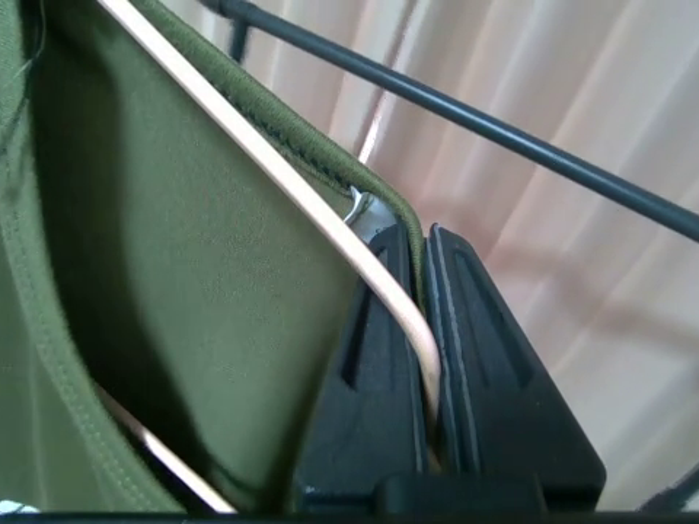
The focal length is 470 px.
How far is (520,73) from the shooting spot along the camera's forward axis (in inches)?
24.55

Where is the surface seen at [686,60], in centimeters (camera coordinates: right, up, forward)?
(40.8, 24.4, 53.7)

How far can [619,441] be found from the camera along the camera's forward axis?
0.81m

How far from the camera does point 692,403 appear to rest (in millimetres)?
729

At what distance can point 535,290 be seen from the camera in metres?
0.77

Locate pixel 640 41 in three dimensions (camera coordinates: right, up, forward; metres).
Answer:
(0.356, 0.271, 0.549)

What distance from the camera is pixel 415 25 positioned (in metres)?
0.66

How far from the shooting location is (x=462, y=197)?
747mm

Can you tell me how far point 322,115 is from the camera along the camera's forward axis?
0.79m

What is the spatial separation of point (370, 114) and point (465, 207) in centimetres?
21.3

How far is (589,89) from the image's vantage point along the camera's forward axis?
1.951ft

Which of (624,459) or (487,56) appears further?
(624,459)

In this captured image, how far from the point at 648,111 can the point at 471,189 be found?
10.29 inches

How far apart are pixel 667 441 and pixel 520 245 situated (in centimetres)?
44.4

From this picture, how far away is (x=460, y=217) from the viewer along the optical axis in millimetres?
763

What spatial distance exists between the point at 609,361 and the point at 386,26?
0.64m

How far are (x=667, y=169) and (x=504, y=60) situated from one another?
263 mm

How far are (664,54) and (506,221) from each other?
297 mm

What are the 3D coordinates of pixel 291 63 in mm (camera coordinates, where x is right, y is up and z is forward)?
(-92, 322, 770)

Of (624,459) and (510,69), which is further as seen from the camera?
(624,459)

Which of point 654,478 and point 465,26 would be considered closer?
point 465,26
